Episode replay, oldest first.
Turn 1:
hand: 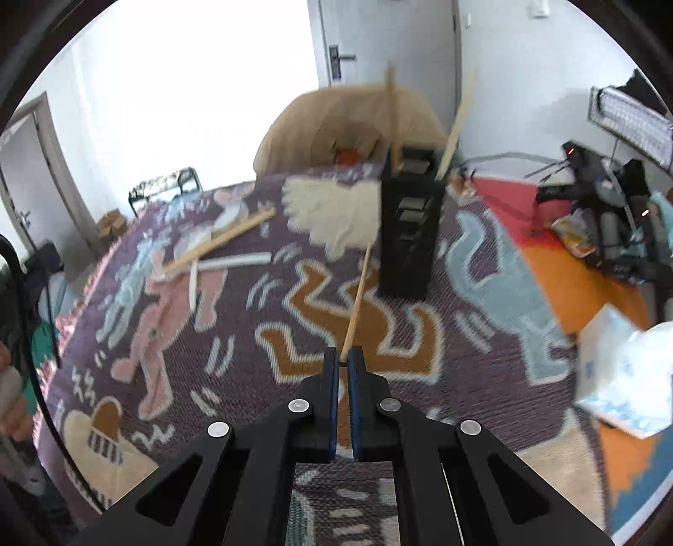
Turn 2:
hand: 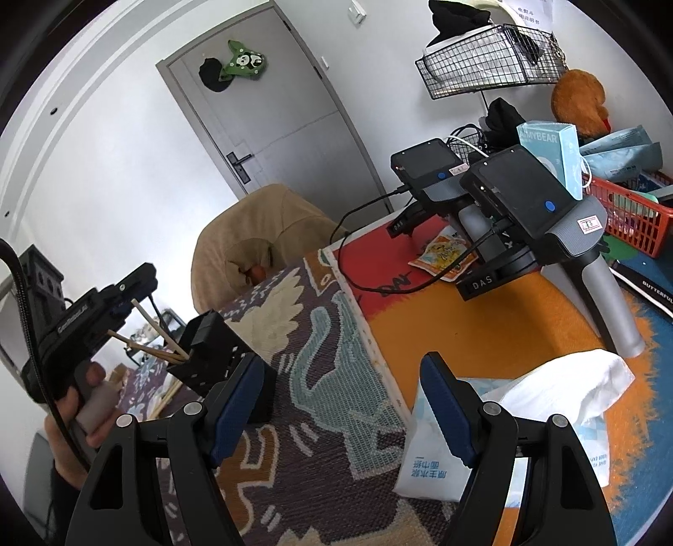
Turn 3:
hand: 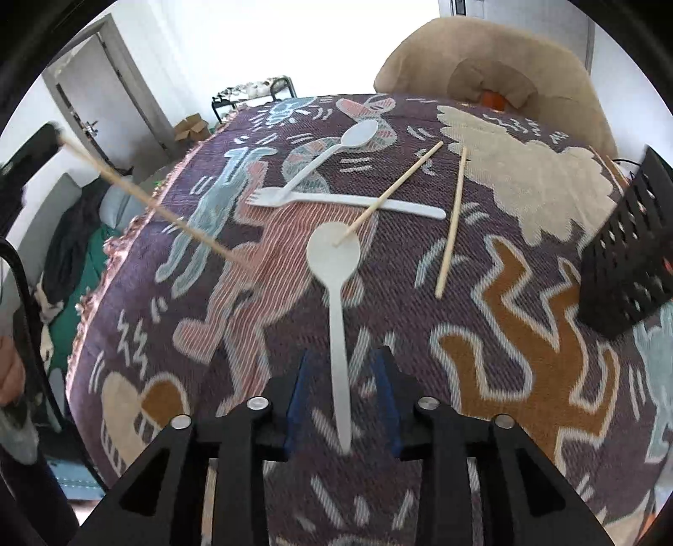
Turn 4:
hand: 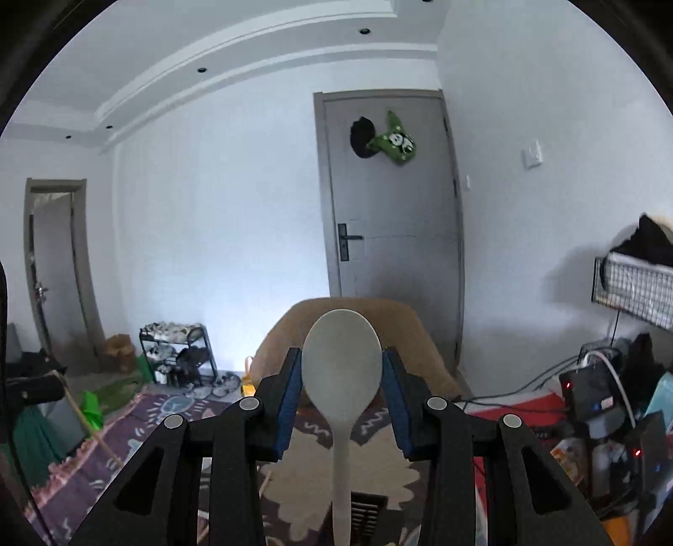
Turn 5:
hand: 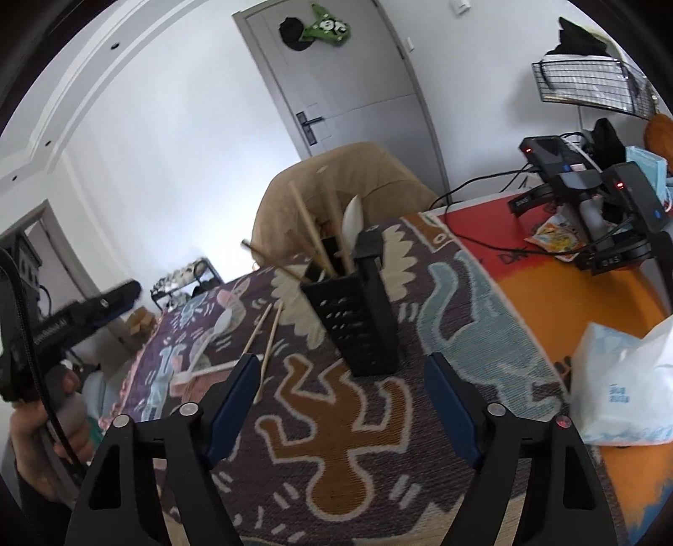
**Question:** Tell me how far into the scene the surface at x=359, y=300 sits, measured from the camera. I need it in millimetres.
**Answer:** 190 millimetres

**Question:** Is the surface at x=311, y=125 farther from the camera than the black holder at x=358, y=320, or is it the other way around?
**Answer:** the surface at x=311, y=125

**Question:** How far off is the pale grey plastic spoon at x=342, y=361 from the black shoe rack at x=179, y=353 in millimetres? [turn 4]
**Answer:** 2191 millimetres

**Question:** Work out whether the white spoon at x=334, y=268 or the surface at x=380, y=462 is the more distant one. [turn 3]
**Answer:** the white spoon at x=334, y=268

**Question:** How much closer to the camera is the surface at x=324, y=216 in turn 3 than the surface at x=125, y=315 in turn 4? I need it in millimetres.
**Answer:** 1707 millimetres

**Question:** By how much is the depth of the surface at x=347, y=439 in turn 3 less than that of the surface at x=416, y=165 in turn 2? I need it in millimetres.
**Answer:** 175 millimetres

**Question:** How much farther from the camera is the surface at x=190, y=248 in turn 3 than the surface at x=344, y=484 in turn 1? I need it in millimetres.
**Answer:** 95 millimetres

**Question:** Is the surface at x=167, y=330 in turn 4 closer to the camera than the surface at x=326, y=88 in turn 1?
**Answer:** nope

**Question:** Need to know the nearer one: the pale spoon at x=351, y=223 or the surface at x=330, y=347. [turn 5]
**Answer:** the pale spoon at x=351, y=223

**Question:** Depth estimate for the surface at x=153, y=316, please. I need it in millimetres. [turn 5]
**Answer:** 2204 millimetres

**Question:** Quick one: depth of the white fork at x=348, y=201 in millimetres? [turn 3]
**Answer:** 210 millimetres

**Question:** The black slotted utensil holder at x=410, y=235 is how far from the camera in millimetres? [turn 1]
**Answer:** 187 millimetres

